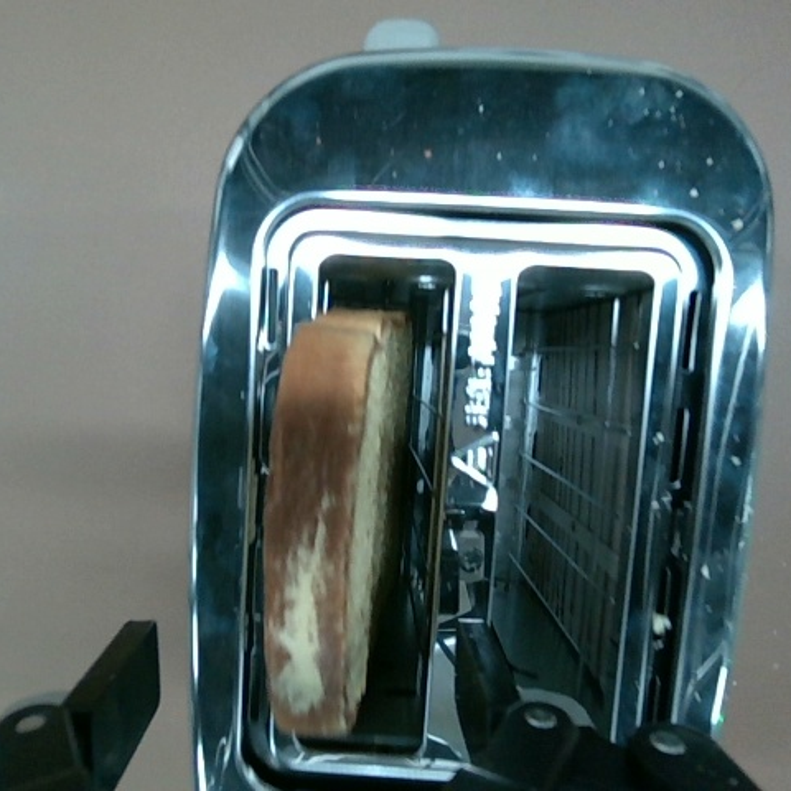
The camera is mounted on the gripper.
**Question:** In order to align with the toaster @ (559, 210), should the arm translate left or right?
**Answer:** Right.

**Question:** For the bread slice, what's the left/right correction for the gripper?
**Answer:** 0.9cm to the right.

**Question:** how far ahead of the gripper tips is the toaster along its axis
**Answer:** 0.8cm.

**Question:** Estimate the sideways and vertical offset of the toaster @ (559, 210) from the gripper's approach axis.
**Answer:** 6.5cm to the right / 11.1cm up.

